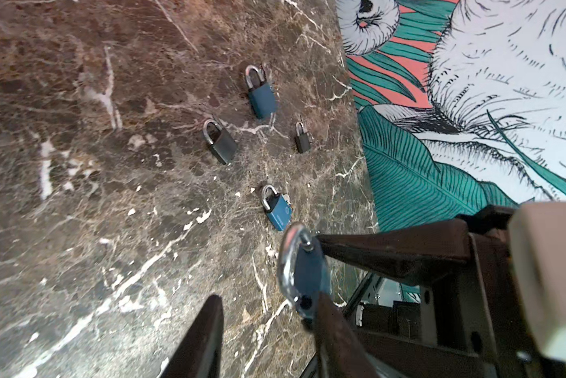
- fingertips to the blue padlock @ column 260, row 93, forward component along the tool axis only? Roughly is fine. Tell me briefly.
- Roughly 0.32 m.
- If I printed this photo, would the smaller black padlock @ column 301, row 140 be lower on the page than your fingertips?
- No.
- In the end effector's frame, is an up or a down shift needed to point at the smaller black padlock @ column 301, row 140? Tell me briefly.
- Move down.
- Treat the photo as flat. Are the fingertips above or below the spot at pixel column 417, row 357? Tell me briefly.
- The fingertips appear above the spot at pixel column 417, row 357 in the photo.
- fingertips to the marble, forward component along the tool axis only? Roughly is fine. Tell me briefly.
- Roughly 0.18 m.
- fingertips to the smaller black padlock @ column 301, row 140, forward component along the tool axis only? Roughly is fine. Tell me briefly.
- Roughly 0.36 m.
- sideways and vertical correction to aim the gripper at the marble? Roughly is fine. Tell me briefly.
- The offset is 0.15 m left and 0.07 m up.
